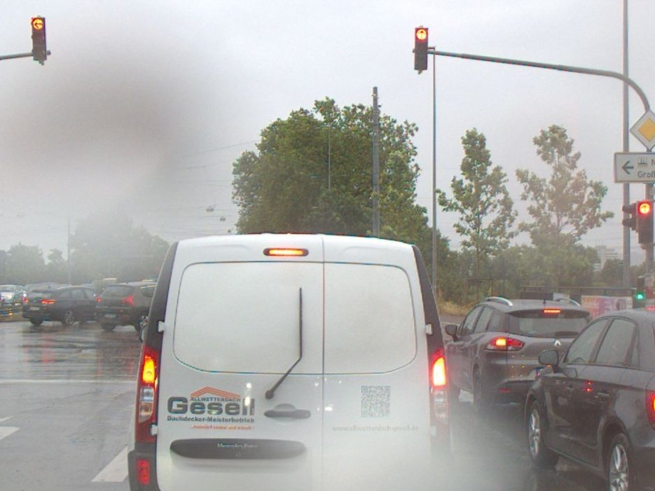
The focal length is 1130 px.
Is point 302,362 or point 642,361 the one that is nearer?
point 302,362

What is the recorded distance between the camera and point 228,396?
5.73 meters

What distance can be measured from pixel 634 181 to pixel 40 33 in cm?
1231

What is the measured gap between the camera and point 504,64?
2358cm

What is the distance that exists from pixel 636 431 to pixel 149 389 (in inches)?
132

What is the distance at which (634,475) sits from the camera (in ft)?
25.1

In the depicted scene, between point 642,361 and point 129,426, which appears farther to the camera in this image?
point 642,361

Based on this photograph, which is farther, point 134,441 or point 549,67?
point 549,67

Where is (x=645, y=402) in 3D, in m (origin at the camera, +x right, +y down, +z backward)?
(2.10, 0.99, -7.42)

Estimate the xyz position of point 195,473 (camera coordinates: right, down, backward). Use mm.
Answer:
(-660, 1081, -5595)

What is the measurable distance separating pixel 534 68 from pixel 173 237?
18.7m

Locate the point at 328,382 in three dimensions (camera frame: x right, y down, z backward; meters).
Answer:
(0.00, 0.67, -5.74)

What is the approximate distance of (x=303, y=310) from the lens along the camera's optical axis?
5.76 metres

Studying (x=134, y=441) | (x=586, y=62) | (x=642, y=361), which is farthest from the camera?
(x=586, y=62)

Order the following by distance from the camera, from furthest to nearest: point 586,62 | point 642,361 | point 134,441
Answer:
point 586,62
point 642,361
point 134,441

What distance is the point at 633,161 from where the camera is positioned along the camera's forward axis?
23.2 m

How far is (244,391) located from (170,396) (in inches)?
14.8

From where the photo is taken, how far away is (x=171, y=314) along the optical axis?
5735 millimetres

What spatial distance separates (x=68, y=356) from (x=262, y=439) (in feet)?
3.43

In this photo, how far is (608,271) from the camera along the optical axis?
23448 millimetres

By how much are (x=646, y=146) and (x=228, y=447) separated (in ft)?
63.2

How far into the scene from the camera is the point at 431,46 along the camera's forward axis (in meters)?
23.3

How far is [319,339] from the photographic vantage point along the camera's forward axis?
572 centimetres
